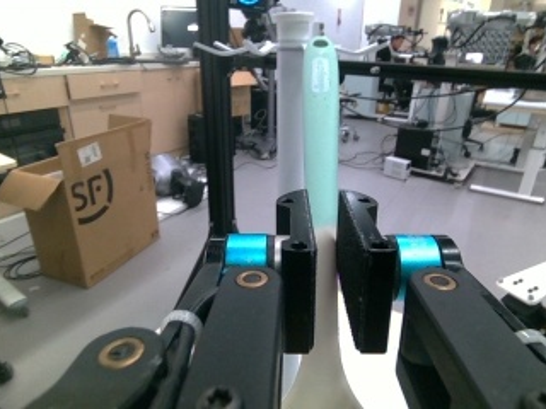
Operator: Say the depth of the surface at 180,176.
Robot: roughly 2.45 meters
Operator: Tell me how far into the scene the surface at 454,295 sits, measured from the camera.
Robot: roughly 0.06 meters
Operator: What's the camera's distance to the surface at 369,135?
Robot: roughly 4.35 meters
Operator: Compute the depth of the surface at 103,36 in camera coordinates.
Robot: roughly 2.88 meters
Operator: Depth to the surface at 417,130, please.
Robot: roughly 2.94 meters
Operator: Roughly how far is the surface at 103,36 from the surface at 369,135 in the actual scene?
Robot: roughly 2.90 meters
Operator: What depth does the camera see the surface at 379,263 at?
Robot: roughly 0.07 meters
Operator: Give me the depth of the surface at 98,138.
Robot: roughly 1.58 meters
